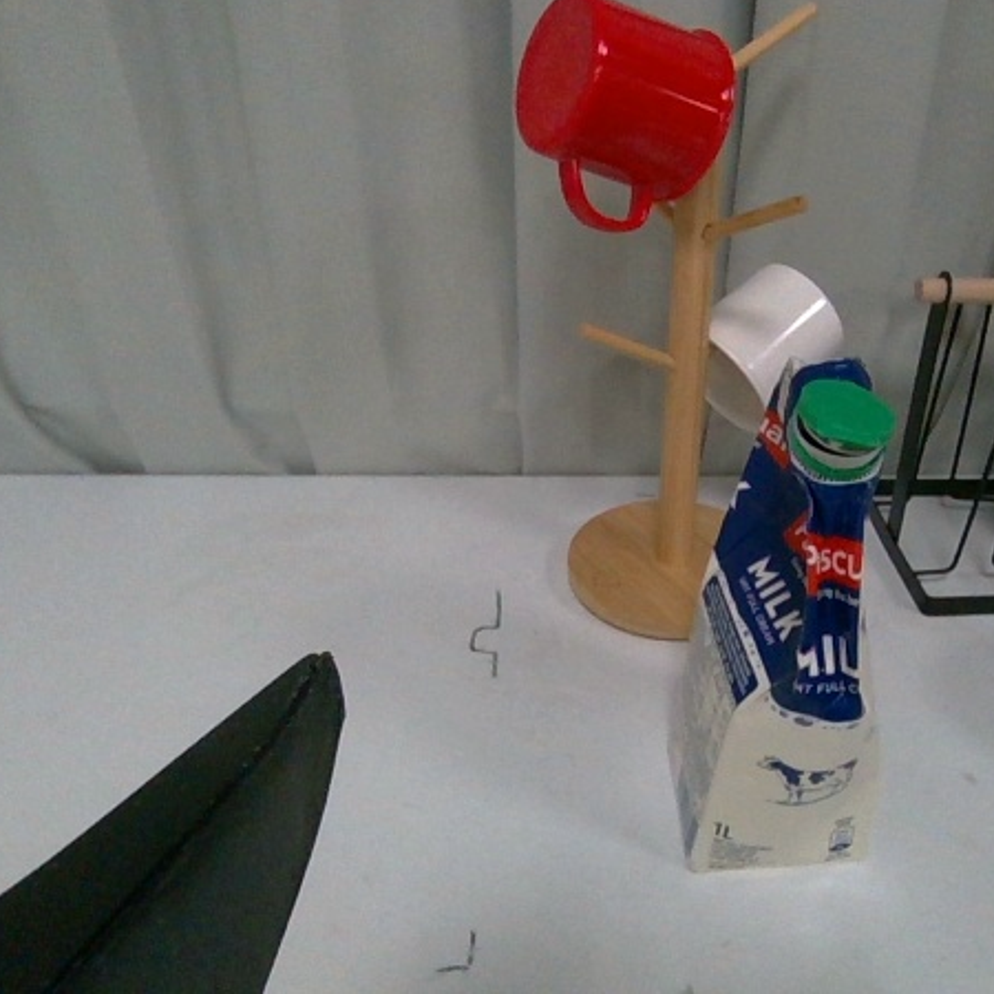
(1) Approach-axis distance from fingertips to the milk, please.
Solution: Counting only the direction the gripper points, the milk is ahead of the jaw tips by 16.3 centimeters.
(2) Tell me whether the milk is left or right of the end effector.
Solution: The side of the gripper that the milk is on is the right.
